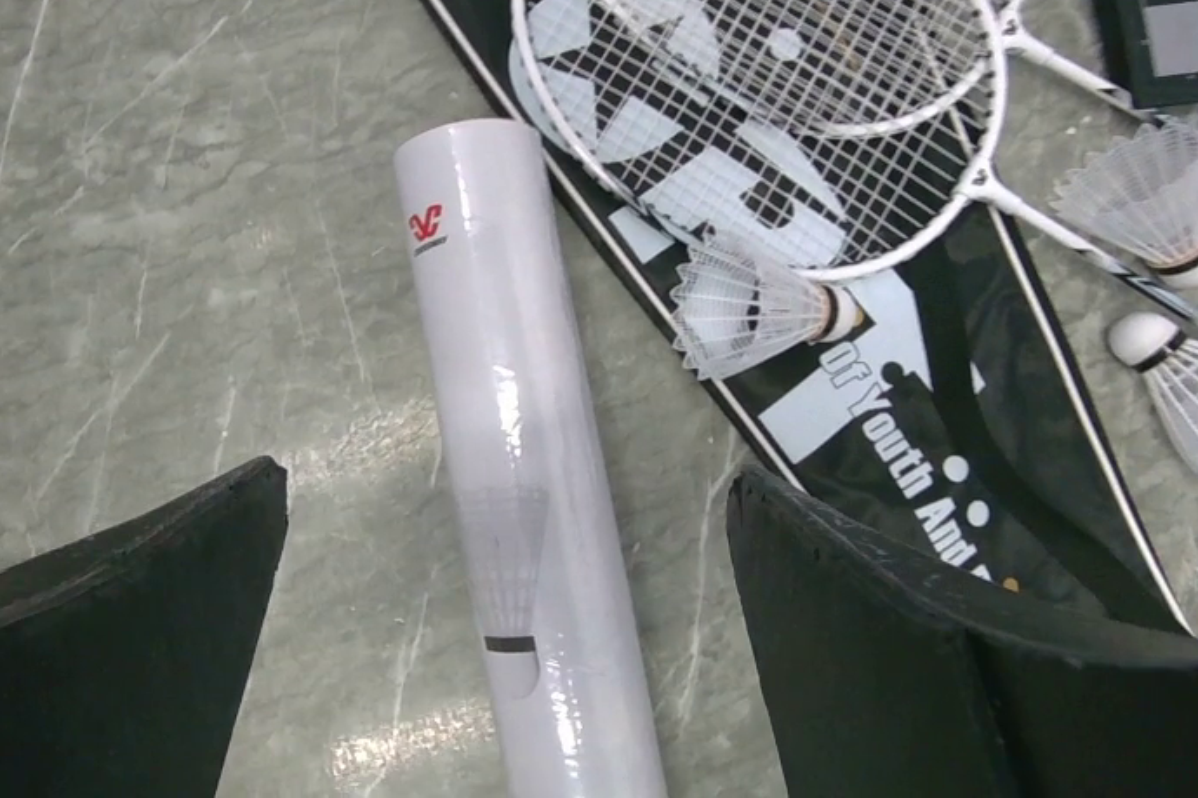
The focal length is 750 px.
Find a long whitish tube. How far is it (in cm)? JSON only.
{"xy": [520, 442], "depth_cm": 30.1}
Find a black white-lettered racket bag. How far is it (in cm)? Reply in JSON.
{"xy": [925, 419], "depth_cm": 35.3}
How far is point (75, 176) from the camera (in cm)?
35.1
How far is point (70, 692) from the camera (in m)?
0.08
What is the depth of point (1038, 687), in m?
0.06
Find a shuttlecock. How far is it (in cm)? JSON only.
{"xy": [1136, 197], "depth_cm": 36.6}
